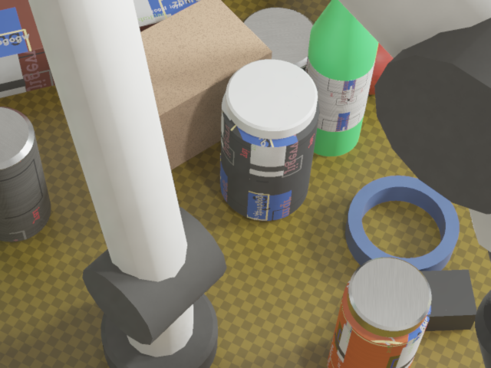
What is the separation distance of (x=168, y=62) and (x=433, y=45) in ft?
1.93

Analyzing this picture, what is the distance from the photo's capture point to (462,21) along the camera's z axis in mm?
384

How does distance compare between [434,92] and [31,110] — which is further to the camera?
[31,110]

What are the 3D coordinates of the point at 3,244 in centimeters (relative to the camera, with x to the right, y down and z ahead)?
(-21.9, 5.4, 94.8)

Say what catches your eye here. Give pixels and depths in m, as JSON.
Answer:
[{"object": "jar", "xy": [268, 139], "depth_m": 0.866}]

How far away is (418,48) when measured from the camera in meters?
0.39

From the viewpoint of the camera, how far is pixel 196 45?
37.90 inches

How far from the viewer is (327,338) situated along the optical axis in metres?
0.91

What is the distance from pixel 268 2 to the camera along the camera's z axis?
112.2cm

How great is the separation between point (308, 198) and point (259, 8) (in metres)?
0.24

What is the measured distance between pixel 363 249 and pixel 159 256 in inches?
9.95

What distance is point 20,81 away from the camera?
1.03 metres

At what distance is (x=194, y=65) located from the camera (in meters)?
0.95

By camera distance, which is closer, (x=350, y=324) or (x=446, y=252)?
(x=350, y=324)

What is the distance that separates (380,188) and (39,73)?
1.151 ft

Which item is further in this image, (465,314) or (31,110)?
(31,110)

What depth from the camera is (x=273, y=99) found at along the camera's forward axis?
2.854ft

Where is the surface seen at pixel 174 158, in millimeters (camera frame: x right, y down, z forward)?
(-67, -24, 986)
